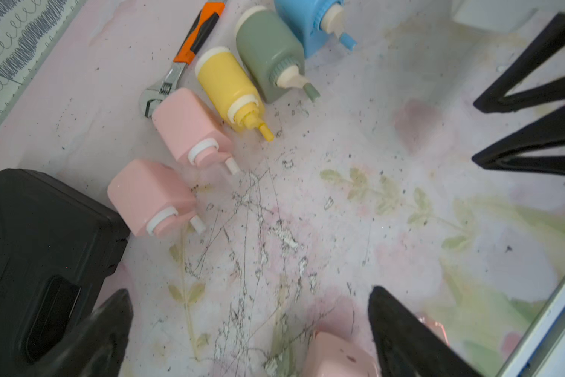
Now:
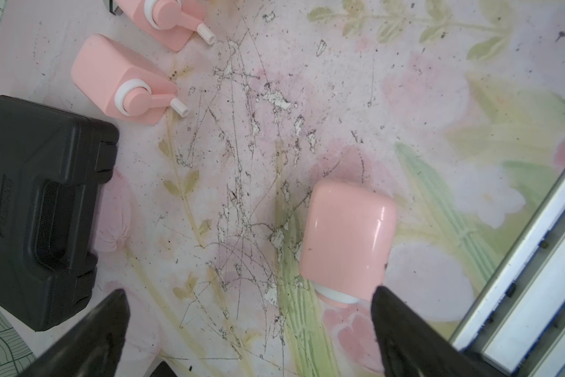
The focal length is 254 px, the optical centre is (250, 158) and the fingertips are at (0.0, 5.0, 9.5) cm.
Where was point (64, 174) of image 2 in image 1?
[77, 275]
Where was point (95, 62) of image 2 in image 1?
[134, 187]
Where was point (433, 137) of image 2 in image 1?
[413, 306]
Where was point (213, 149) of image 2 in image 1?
[222, 266]
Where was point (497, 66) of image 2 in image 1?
[463, 259]
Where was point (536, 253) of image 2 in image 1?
out of view
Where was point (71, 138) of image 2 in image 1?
[91, 243]
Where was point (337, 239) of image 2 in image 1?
out of view
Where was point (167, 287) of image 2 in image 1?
out of view
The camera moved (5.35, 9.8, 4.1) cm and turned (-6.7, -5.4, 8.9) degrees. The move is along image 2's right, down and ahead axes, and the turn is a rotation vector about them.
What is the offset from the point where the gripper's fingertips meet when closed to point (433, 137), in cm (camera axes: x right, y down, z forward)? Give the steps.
In image 1: (413, 306)
Lens distortion: small, but non-square pixels can throw off triangulation
Depth by eye ≈ 21.2 cm
Right of the camera ≈ 15.3 cm
Down from the camera ≈ -1.6 cm
Offset = (right, down, depth) - fingertips = (15.3, -1.6, 21.2) - (0.0, 5.0, 9.5) = (15.3, -6.6, 11.7) cm
Is that point where the fingertips would close? no
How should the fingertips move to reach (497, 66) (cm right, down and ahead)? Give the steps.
In image 1: (463, 259)
Lens distortion: small, but non-square pixels can throw off triangulation
Depth by eye ≈ 19.8 cm
Right of the camera ≈ 19.4 cm
Down from the camera ≈ -6.8 cm
Offset = (right, down, depth) - fingertips = (19.4, -6.8, 19.8) - (0.0, 5.0, 9.5) = (19.4, -11.8, 10.3) cm
Is that point where the fingertips would close? no
